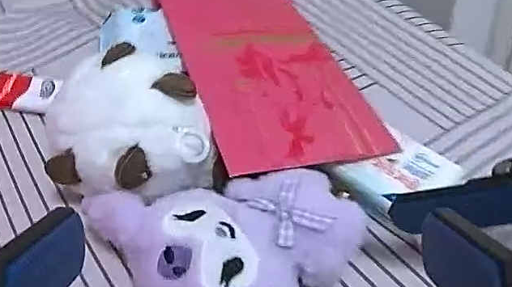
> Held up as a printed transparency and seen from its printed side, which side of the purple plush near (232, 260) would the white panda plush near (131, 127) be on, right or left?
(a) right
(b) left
b
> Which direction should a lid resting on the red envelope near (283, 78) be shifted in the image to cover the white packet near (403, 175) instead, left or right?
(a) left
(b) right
b
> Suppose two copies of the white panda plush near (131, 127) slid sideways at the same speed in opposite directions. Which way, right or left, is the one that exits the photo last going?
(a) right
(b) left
a
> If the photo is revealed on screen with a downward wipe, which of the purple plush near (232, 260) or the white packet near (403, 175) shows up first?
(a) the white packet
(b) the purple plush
a
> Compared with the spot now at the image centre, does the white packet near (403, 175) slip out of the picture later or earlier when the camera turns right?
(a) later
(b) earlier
a
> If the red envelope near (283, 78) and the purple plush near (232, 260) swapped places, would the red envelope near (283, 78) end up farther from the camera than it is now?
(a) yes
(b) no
b
